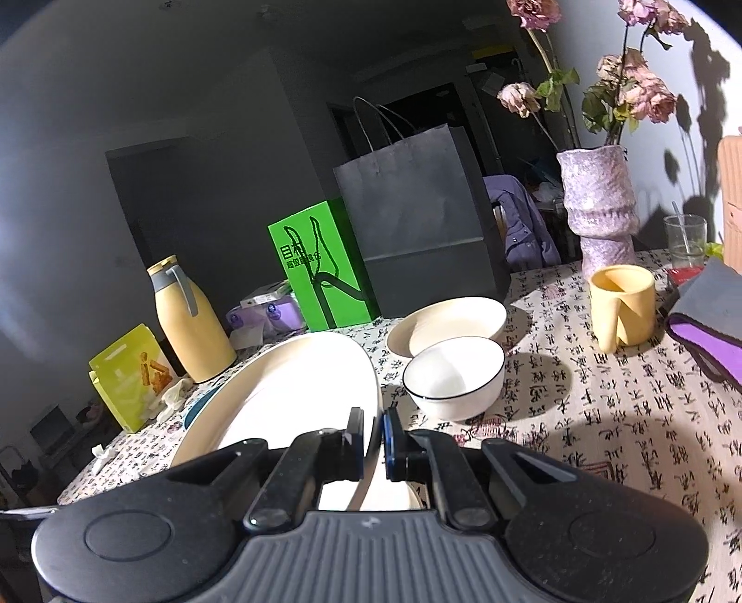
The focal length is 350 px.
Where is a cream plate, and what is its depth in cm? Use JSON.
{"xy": [462, 317], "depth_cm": 59.2}
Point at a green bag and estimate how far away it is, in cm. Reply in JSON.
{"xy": [315, 243], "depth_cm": 70.4}
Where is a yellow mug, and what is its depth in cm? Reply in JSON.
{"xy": [617, 283], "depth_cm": 39.7}
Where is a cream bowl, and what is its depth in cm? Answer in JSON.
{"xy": [454, 380], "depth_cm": 41.7}
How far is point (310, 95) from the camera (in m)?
2.80
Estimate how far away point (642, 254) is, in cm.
55.0
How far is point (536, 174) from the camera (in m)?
2.07
